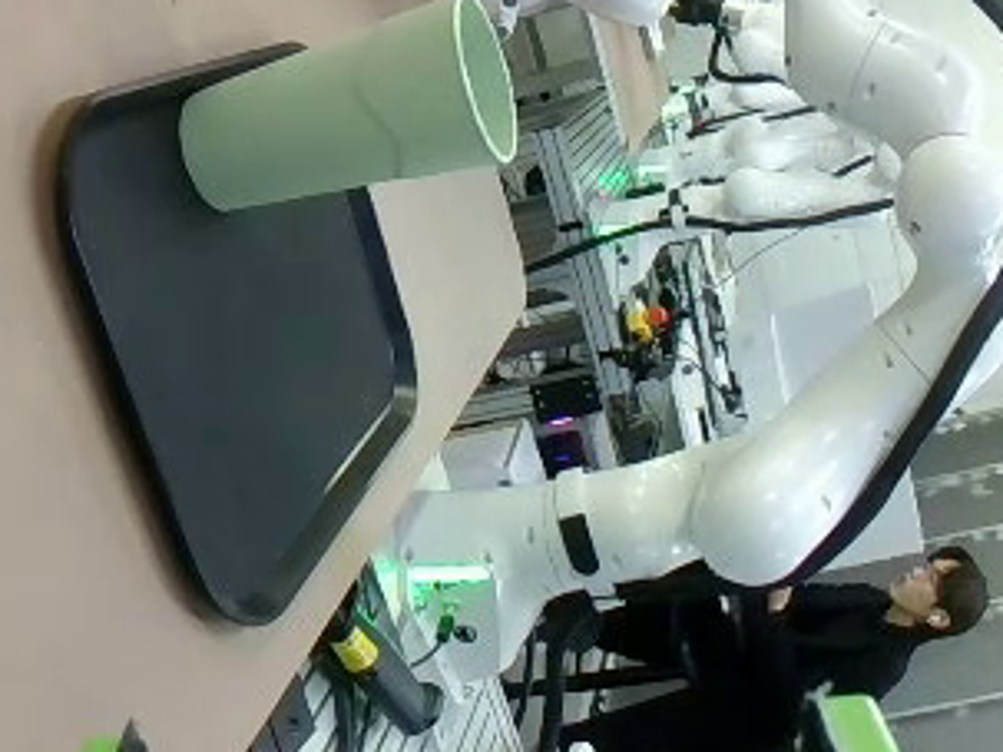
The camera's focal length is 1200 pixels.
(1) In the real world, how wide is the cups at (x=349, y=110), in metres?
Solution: Close to 0.071 m.
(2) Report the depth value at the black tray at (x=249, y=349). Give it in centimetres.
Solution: It's roughly 63.1 cm from the lens.
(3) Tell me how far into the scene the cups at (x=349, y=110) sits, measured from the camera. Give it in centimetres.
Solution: Estimated at 56.1 cm.
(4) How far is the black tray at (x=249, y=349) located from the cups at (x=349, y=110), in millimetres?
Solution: Just about 147 mm.
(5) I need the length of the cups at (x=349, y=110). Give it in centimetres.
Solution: My estimate is 17.1 cm.
